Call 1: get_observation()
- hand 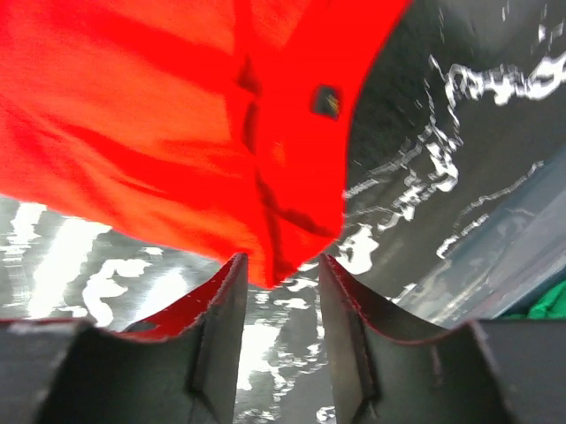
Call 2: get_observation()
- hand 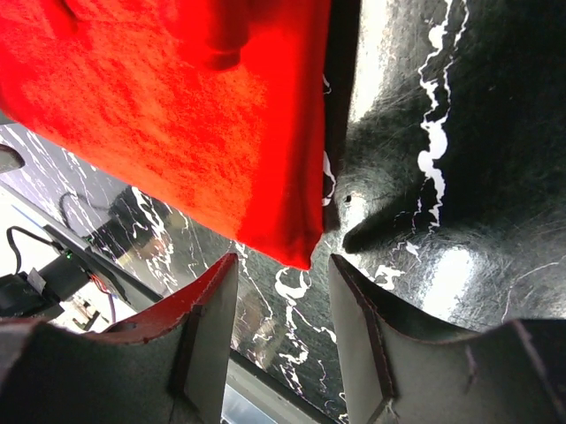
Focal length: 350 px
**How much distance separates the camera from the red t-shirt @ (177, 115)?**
13.4 cm

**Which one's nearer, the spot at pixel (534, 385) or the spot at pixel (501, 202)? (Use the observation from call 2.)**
the spot at pixel (534, 385)

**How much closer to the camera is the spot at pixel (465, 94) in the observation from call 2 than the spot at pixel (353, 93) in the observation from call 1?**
10.9 cm

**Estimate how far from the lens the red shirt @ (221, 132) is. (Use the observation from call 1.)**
20.5 cm

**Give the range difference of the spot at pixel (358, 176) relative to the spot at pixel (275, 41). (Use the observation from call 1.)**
3.1 cm

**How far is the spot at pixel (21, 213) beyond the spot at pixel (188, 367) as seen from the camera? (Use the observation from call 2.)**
61.5 cm

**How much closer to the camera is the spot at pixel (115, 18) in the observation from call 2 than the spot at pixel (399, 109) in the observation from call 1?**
7.4 cm

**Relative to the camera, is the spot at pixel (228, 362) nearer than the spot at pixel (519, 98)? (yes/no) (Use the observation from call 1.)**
yes

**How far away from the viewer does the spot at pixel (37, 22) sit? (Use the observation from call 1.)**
19.1 cm

